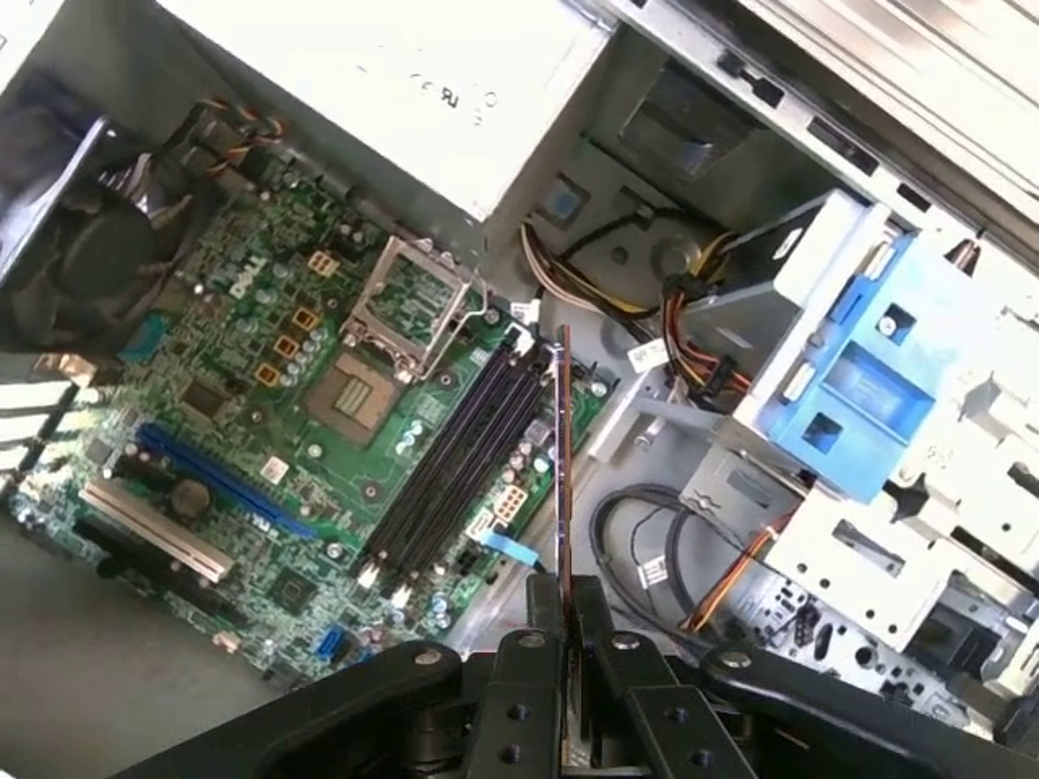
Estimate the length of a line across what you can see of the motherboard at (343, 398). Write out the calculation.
Real span ≈ 25.0 cm
Opposite edges: (202, 631), (434, 249)
Apparent span = √((434 - 202)² + (631 - 249)²) = 447 px
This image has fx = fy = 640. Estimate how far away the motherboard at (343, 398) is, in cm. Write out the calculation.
Depth = focal length × real span / apparent span = 640 × 25.0 / 447 = 35.8 cm
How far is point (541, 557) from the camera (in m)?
0.377
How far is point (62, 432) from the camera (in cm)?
35.0
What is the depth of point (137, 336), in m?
0.335
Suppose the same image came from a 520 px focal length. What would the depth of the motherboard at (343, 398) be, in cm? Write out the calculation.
Depth = focal length × real span / apparent span = 520 × 25.0 / 447 = 29.1 cm
